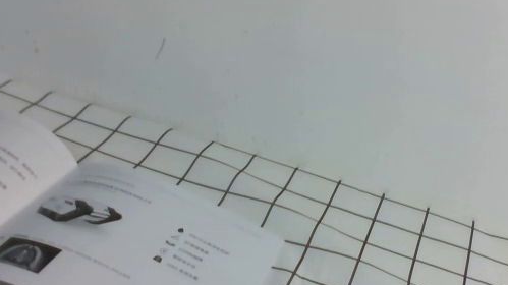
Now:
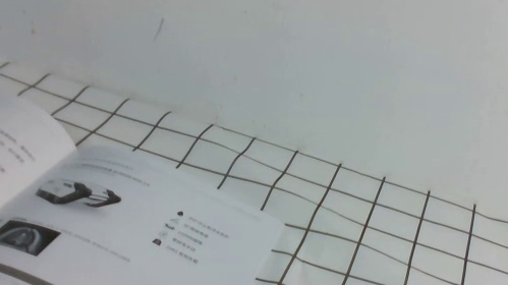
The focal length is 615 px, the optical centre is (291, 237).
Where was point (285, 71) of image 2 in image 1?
[285, 90]
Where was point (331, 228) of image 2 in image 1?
[331, 245]
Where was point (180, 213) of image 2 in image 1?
[181, 230]
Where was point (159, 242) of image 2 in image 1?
[159, 259]
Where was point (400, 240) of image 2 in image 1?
[399, 257]
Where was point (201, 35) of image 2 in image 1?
[202, 53]
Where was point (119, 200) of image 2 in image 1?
[120, 217]
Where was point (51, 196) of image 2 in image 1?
[52, 214]
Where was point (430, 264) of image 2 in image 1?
[429, 280]
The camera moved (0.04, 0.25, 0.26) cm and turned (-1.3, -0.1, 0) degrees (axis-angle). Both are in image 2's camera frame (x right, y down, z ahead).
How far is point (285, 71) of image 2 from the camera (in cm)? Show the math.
Match in image 1: (285, 90)
Lens distortion: small
Without the rotation = (285, 90) rotated by (1.3, 0.1, 0) degrees = (286, 75)
Shift in y = 75 - 71 = 4 px, too small to triangulate
Estimated depth ≈ 60.3 cm
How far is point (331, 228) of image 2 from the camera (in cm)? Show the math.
Match in image 1: (331, 245)
Lens distortion: small
Without the rotation = (331, 245) rotated by (1.3, 0.1, 0) degrees = (332, 231)
Shift in y = 231 - 228 = 3 px, too small to triangulate
Estimated depth ≈ 56.6 cm
